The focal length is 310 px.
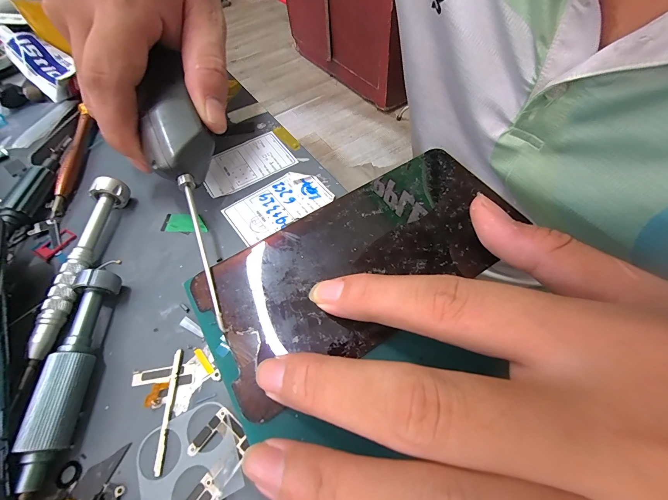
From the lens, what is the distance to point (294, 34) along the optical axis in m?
1.586

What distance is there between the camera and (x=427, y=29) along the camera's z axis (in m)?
0.258

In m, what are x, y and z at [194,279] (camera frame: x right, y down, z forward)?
(-0.063, 0.013, 0.140)

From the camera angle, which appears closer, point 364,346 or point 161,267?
point 364,346

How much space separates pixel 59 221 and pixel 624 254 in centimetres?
37.1

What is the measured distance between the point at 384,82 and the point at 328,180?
1248 mm

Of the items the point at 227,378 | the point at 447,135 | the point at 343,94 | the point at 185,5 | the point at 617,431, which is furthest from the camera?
the point at 343,94

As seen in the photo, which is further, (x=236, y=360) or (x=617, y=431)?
(x=236, y=360)

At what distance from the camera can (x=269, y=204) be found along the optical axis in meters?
0.186

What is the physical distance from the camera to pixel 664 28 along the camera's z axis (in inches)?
5.44

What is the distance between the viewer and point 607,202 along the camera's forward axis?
20.6 centimetres

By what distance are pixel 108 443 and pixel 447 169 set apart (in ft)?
0.648

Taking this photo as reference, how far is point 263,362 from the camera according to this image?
0.374 feet

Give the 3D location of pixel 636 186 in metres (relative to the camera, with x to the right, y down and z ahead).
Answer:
(0.188, -0.040, 0.191)

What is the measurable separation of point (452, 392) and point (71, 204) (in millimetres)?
233

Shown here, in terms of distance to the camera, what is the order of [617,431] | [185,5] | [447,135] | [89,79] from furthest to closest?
[447,135] > [185,5] > [89,79] > [617,431]

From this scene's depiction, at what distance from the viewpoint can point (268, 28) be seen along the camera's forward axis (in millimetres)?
1666

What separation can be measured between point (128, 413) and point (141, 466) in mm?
22

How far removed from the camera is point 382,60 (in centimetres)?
117.9

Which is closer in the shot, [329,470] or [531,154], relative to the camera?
[329,470]

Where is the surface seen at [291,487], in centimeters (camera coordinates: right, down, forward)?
(-1.1, 6.1, 7.9)

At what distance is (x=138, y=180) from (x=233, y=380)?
0.510 ft

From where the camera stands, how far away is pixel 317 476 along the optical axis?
77 millimetres
